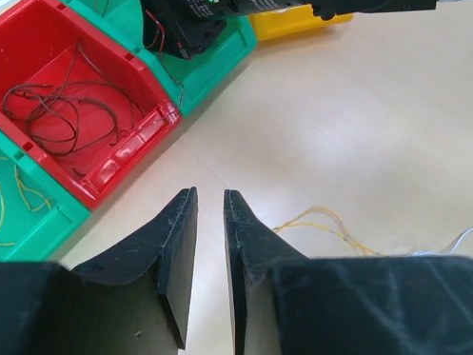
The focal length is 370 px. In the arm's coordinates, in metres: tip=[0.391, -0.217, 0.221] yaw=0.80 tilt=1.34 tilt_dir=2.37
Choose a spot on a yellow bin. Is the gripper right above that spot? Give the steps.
Yellow bin: at (271, 25)
Spot straight below the gripper: (213, 271)
Gap right in the image ~ 0.060 m
Gap up in the image ~ 0.248 m
Image right, in the arm's axes = (cos(yaw), sin(yaw)) = (cos(0.80), sin(0.80)) = (0.697, 0.717)
Image up, in the arm's axes = (-sin(yaw), cos(yaw)) = (-0.717, 0.697)
Move = gap right * image right + gap up * image up = 0.060 * (0.697, 0.717) + 0.248 * (-0.717, 0.697) = (-0.136, 0.216) m
New position = tip + move = (0.391, -0.217) + (-0.136, 0.216) = (0.255, -0.001) m
Distance to move = sqrt((-0.136)**2 + 0.216**2) = 0.255 m
Lined up (within 0.02 m)? 0.255 >= 0.02, so no
